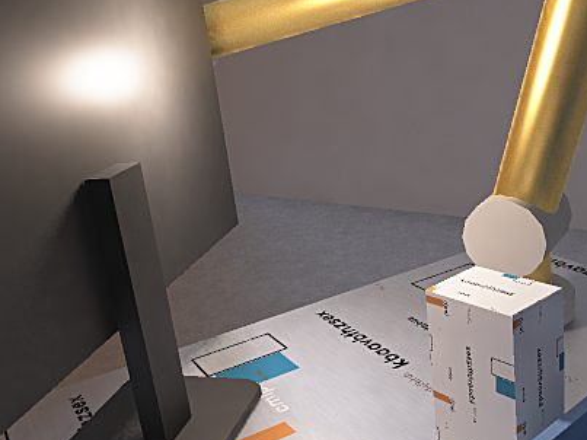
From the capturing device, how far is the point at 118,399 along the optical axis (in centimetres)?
80.0

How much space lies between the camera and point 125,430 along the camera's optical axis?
29.07 inches

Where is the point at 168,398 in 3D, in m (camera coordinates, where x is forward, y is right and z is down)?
(0.702, -0.121, 0.173)

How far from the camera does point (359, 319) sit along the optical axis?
94.2 cm

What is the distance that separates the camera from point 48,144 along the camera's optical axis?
587 mm

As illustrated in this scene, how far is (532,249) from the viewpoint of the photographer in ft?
2.67

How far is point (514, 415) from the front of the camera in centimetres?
58.4

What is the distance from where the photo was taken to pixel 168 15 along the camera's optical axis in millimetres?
787

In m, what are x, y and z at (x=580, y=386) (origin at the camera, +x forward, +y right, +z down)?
(0.732, 0.284, 0.165)

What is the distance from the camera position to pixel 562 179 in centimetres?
81.3

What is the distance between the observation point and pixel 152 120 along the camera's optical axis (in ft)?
2.45
